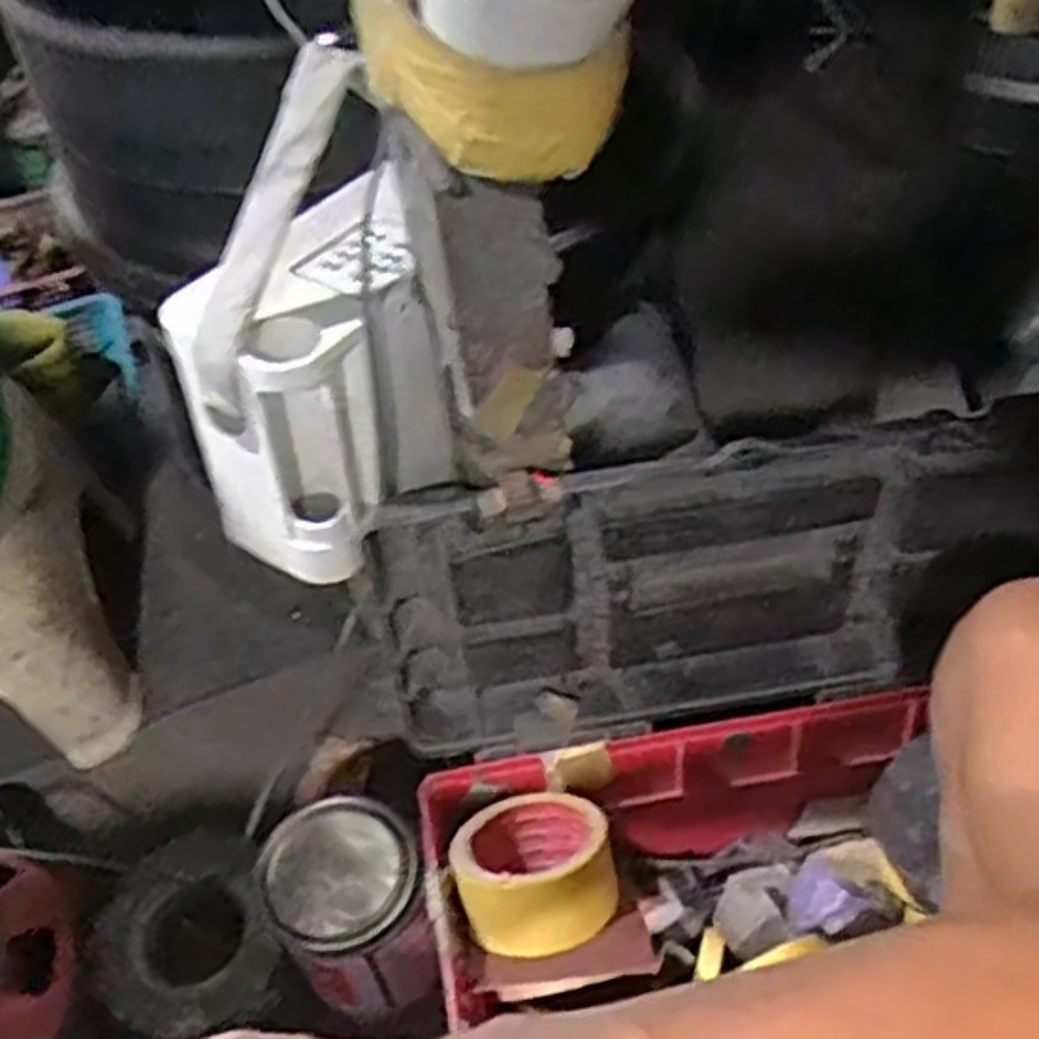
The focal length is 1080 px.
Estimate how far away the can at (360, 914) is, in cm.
69.2
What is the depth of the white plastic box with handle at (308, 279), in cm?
55.0
